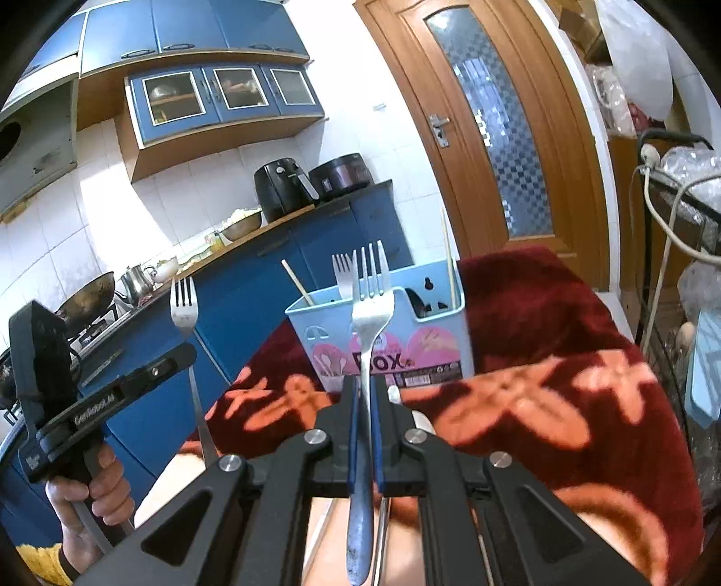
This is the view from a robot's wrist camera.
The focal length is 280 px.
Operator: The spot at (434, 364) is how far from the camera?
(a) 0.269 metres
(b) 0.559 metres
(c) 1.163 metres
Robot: a
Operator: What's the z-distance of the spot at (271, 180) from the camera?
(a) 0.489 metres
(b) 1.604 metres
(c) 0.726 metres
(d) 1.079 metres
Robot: d
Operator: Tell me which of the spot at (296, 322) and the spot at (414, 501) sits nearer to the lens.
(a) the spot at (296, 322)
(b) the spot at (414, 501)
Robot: b
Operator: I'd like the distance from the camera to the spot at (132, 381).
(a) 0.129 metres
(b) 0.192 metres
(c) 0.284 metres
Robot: a
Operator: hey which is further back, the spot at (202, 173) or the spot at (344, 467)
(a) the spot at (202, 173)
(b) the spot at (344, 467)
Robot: a
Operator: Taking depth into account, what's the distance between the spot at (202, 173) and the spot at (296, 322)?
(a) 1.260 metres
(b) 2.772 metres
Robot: a
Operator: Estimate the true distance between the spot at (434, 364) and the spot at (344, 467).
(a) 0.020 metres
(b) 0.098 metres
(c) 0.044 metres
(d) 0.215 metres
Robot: d
